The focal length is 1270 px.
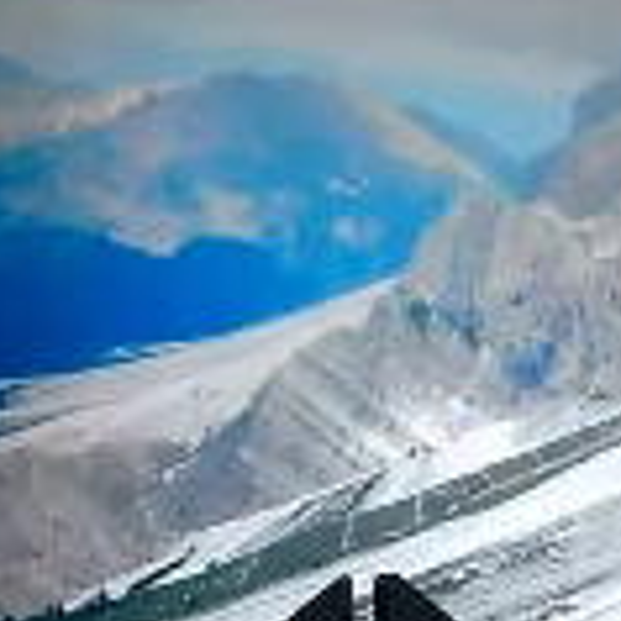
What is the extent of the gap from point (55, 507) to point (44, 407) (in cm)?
4.7

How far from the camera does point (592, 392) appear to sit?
0.522 metres

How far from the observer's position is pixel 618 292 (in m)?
0.534

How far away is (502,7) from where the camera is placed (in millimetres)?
596

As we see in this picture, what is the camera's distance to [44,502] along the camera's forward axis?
553mm

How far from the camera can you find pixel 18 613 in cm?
53.6

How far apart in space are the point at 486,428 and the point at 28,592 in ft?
0.682

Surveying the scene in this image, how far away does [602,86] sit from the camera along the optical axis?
22.44 inches

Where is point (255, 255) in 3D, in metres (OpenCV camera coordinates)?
(-0.025, -0.025, 0.576)

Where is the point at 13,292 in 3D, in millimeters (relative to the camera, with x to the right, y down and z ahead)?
(-139, -8, 594)

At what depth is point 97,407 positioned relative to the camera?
0.564 metres

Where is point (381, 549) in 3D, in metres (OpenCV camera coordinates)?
(0.029, 0.099, 0.516)

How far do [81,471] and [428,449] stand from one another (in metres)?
0.153

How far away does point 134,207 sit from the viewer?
0.598 metres

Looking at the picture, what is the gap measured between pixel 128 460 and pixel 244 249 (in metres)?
0.109

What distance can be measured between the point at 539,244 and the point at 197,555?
0.198m

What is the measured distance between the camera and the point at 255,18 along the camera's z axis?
62.2 centimetres

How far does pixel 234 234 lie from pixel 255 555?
5.86 inches
